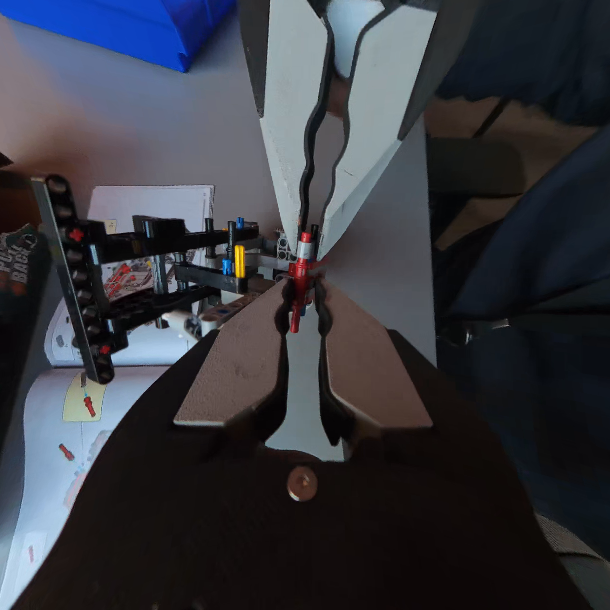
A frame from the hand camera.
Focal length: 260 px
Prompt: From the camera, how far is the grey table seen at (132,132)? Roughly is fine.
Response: About 30 centimeters from the camera.

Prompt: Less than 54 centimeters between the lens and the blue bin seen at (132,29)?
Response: yes

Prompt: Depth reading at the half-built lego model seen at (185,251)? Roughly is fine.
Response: About 13 centimeters from the camera.

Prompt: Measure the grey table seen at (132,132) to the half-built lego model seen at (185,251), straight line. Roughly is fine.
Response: Looks like 27 centimeters.

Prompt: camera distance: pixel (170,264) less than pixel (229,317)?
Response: no

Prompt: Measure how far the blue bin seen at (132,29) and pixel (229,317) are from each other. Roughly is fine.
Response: ~40 centimeters

